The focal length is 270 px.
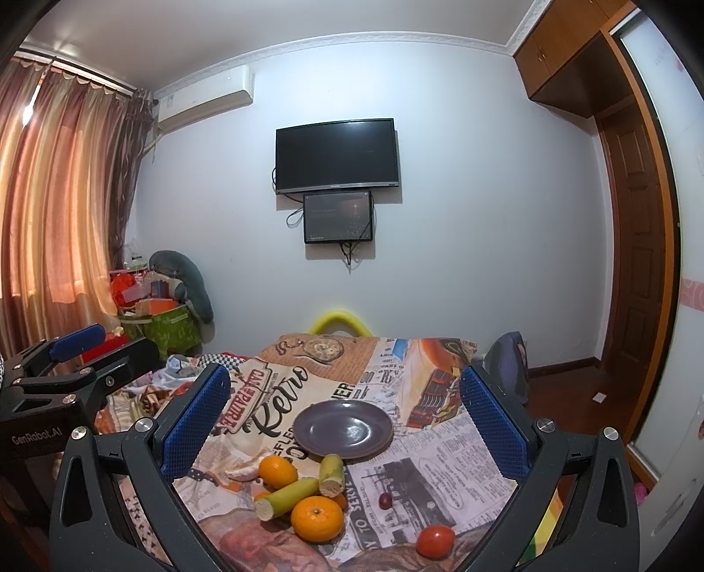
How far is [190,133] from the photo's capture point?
1.581 m

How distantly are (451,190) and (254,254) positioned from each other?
4.173 feet

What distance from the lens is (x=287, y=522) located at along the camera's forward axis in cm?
26.1

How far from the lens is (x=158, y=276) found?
1540 millimetres

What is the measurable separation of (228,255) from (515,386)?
1.945 meters

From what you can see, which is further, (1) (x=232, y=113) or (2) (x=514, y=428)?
(1) (x=232, y=113)

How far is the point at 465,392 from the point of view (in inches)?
4.33

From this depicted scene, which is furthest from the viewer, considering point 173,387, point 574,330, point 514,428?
point 574,330

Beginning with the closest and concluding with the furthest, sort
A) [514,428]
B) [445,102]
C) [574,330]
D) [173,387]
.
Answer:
[514,428] → [173,387] → [445,102] → [574,330]

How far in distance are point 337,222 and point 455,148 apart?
2.879 feet

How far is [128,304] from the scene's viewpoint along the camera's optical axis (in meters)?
1.332

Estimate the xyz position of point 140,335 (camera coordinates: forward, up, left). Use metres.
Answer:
(1.335, -0.271, 1.261)

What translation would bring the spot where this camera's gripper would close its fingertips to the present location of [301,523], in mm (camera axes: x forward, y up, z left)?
(106, -242, 52)

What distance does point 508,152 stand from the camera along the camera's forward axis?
1.359 m

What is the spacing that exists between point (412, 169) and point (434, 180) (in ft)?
0.471

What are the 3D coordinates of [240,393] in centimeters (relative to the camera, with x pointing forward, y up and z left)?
(58.9, -24.5, 24.9)

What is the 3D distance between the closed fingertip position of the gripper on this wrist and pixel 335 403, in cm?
48.9

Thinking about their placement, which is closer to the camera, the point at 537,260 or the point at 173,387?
the point at 173,387

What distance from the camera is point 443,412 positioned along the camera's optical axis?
52.0 cm

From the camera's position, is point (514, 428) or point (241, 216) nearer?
point (514, 428)

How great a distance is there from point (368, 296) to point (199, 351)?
1.304m

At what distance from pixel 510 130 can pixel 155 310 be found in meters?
2.532

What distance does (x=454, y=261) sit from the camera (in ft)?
4.993

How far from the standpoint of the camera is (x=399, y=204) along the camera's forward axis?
1509 mm

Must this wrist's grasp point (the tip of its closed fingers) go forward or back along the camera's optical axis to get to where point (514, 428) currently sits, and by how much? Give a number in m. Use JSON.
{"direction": "back", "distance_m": 0.059}

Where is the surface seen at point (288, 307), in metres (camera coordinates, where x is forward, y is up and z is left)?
(1.679, -0.099, 0.345)

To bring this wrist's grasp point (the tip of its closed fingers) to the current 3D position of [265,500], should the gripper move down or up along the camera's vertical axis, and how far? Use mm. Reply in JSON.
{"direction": "down", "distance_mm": 219}
